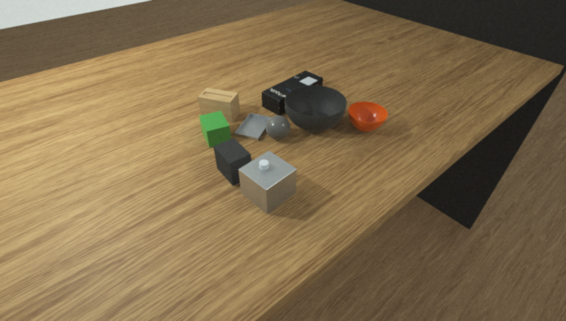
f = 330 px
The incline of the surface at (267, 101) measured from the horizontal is 90°.
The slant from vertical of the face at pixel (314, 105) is 42°.
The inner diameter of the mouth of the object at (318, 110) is 145 mm.
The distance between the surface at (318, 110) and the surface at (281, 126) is 161 mm.
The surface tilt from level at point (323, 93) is 79°.
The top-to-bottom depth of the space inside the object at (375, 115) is 42 mm.
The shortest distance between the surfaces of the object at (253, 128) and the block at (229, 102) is 30 mm.
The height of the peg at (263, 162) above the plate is 11 mm.
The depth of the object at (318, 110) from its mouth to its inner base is 59 mm.
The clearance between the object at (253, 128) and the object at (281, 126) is 15 mm.
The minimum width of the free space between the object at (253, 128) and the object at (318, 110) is 44 mm.
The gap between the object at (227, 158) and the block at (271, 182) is 20 mm.
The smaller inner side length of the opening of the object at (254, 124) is 59 mm.
